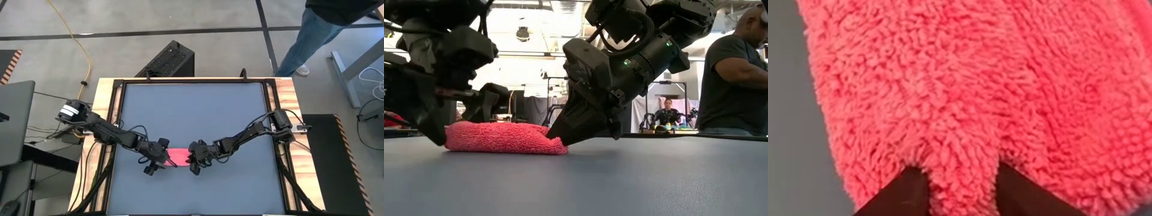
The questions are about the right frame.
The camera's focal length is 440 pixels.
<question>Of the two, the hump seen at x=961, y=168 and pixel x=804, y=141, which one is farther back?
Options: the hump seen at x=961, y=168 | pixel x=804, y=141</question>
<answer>pixel x=804, y=141</answer>
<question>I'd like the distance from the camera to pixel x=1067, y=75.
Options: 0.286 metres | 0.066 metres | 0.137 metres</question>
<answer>0.137 metres</answer>
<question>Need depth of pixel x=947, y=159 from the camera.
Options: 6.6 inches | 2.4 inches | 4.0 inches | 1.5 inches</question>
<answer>4.0 inches</answer>
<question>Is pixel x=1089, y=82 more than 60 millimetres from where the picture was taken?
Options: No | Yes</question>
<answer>Yes</answer>
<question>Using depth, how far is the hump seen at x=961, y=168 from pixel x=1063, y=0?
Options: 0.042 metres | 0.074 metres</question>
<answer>0.074 metres</answer>
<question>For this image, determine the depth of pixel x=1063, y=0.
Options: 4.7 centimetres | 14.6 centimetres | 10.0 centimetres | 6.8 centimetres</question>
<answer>14.6 centimetres</answer>
